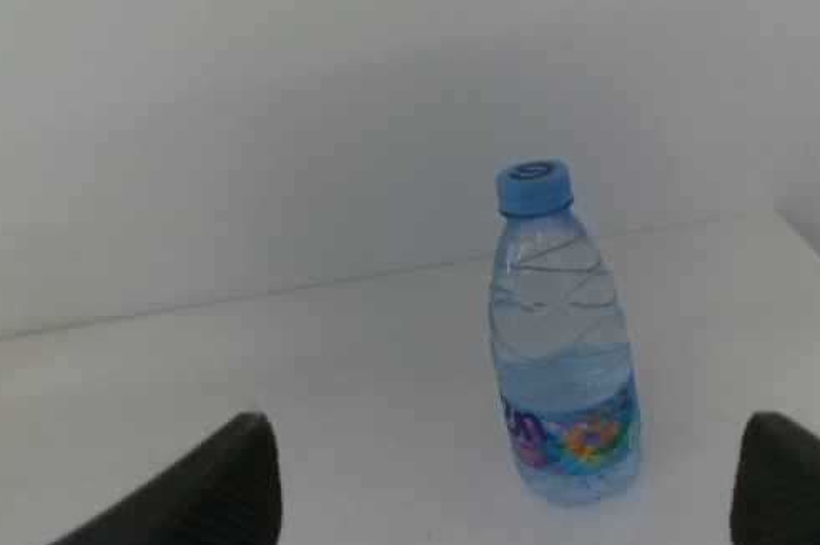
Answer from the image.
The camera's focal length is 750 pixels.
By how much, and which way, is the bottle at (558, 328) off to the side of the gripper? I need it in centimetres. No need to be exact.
Right: 3 centimetres
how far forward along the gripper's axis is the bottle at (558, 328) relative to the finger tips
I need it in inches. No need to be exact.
About 8 inches
